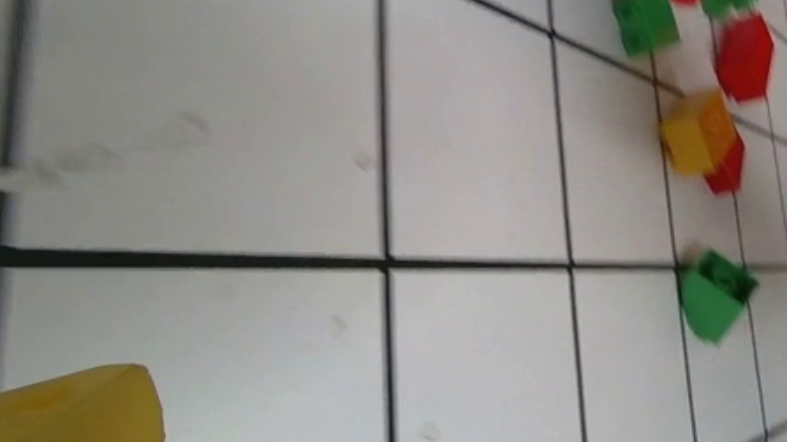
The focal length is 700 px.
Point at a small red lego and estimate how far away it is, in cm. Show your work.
Pixel: (743, 64)
Endpoints: (717, 52), (772, 61)
Size in the image = √((772 - 717)² + (61 - 52)²) = 56 px
True size ≈ 3.9 cm
Depth = focal length × true size / size in the image = 700 × 3.9 / 56 = 48.8 cm
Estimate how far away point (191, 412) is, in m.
0.154
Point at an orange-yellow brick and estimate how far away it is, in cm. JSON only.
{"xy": [699, 134], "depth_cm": 35.9}
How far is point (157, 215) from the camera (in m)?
0.156
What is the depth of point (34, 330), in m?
0.133
